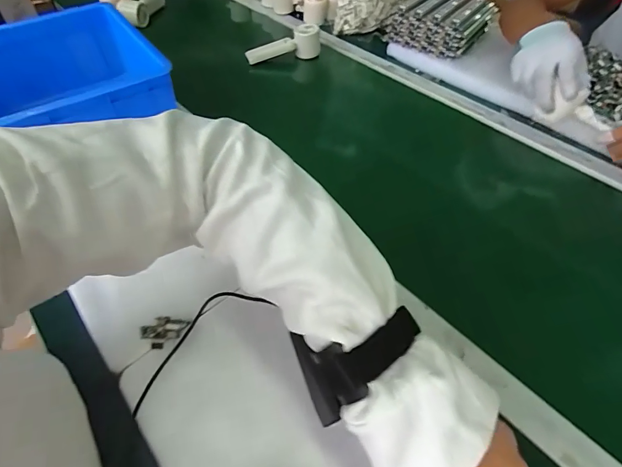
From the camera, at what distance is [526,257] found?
0.789 meters

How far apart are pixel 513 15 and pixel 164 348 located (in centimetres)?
92.3

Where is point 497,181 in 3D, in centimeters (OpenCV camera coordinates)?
(35.3, -10.2, 72.2)

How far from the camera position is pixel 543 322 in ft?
2.559

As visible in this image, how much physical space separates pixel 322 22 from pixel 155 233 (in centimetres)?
89.1

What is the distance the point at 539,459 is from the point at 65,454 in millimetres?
400

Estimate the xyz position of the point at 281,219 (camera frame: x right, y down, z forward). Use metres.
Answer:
(-0.020, -0.009, 0.232)

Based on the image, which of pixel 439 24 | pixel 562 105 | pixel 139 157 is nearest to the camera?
pixel 139 157

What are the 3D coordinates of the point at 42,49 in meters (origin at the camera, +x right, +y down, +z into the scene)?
(-0.410, -0.280, 0.505)

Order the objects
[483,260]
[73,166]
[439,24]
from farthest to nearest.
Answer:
[483,260], [439,24], [73,166]

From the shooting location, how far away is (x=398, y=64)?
31.84 inches

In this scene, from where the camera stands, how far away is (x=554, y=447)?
1.167ft

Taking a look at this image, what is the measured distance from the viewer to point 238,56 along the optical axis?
114.3 centimetres

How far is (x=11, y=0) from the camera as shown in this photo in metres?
0.558

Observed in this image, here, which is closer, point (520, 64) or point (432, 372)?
point (432, 372)

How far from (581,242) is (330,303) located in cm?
72.4

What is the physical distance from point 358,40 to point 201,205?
0.780 meters

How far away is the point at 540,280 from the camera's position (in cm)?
78.2

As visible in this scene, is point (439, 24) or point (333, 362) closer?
point (333, 362)

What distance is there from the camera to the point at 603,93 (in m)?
0.644

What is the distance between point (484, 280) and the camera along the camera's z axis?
0.828 meters

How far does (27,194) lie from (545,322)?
88.1 centimetres

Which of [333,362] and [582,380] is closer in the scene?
[333,362]
